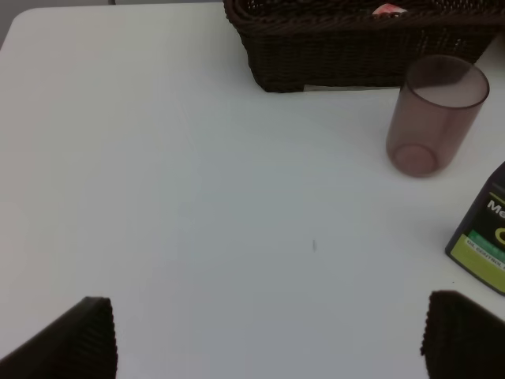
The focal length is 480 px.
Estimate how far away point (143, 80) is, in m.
0.583
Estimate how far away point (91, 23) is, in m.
0.665
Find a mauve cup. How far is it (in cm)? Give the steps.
Position in the image: (444, 92)
Edges: (399, 169), (460, 59)
Apparent size = sqrt((460 - 399)^2 + (169 - 59)^2) = 126 px
Actual size ≈ 11.5 cm
Depth = focal length * actual size / apparent size = 480 * 11.5 / 126 = 43.8 cm
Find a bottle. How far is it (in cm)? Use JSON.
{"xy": [476, 246], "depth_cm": 38.3}
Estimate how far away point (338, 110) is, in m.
0.546
